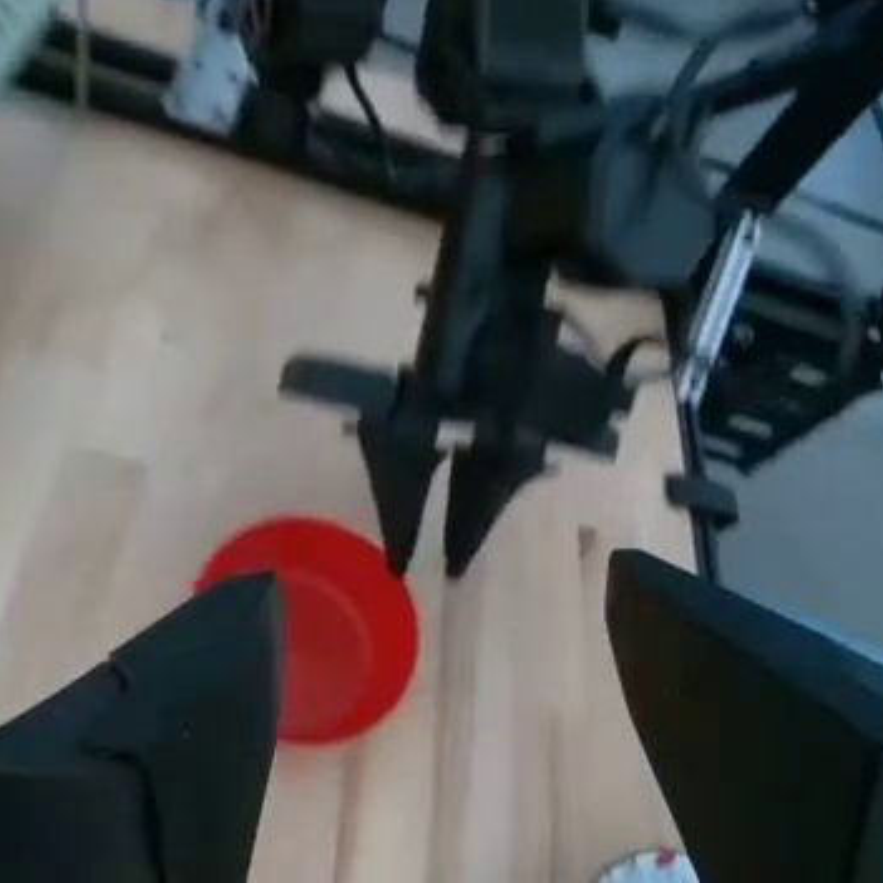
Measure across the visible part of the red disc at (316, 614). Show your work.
Real size ~ 12.3 cm
Edges: (264, 522), (377, 721)
Size in pixels = sqrt((377 - 264)**2 + (721 - 522)**2) = 229 px
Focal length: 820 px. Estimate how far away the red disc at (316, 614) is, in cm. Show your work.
Distance = focal length * real size / size in pixels = 820 * 12.3 / 229 = 44.0 cm
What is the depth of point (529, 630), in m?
0.493
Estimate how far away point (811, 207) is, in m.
2.531
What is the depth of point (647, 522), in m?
0.566
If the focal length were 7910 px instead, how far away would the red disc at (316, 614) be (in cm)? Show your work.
Distance = focal length * real size / size in pixels = 7910 * 12.3 / 229 = 424.9 cm
